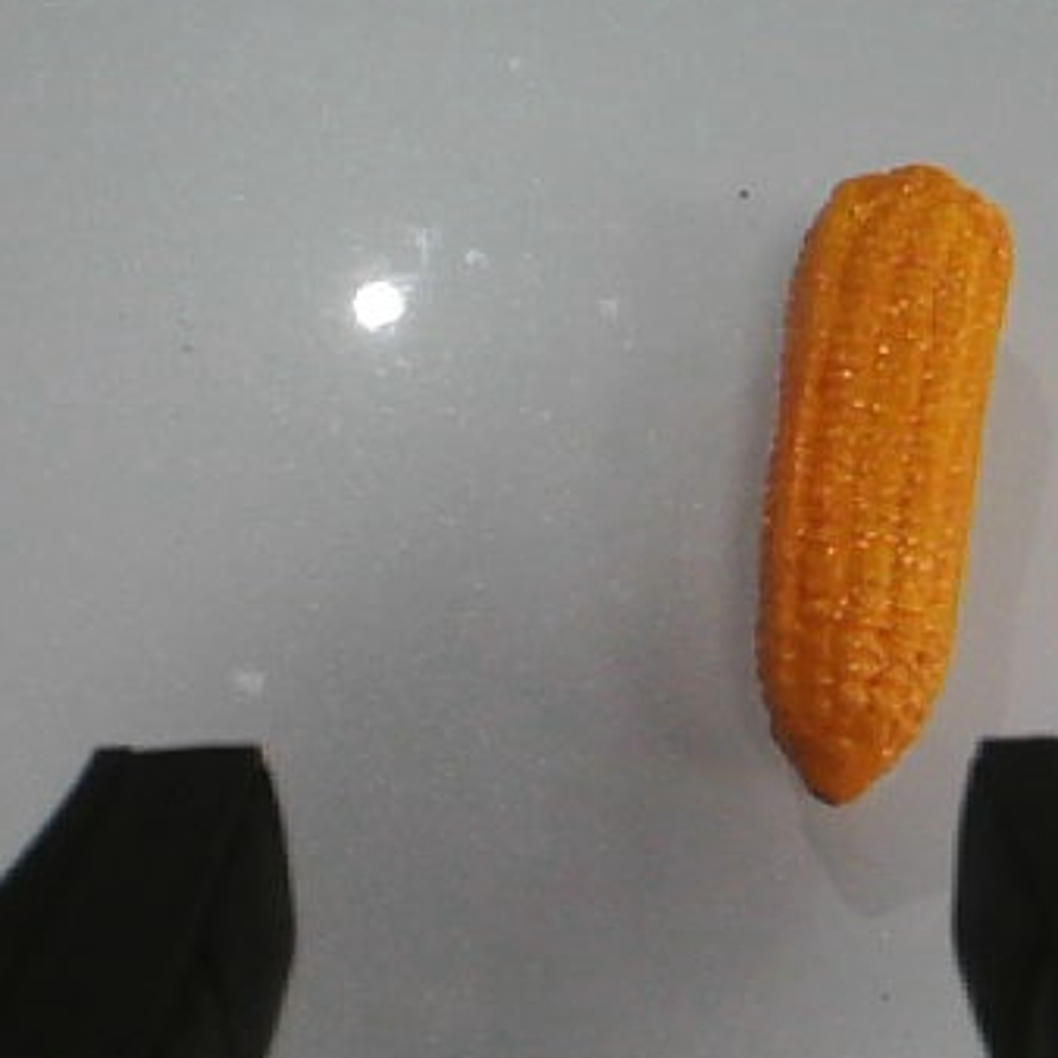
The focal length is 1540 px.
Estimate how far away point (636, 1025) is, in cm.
29.9
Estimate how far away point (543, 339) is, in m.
0.365
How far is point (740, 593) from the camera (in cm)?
33.5
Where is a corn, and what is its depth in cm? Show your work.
Pixel: (903, 273)
Endpoints: (822, 797), (918, 166)
Apparent span = √((918 − 822)² + (797 − 166)²) = 638 px
Physical span ≈ 13.4 cm
Distance from the camera = focal length × physical span ÷ apparent span = 1540 × 13.4 ÷ 638 = 32.3 cm
